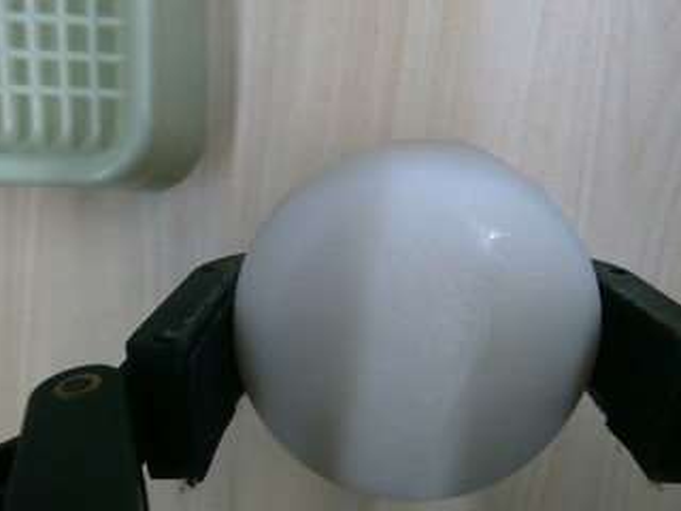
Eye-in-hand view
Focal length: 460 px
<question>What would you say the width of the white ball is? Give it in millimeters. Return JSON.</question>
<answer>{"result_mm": 62}</answer>
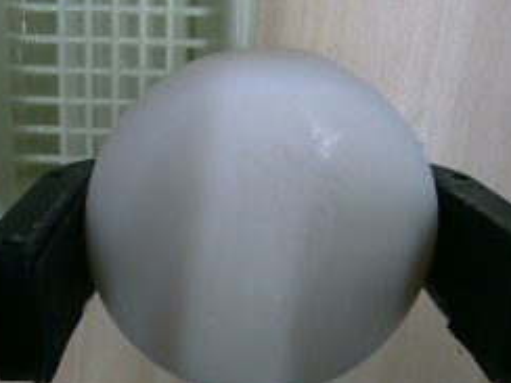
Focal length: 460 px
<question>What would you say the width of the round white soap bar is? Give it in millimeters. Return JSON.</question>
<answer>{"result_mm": 61}</answer>
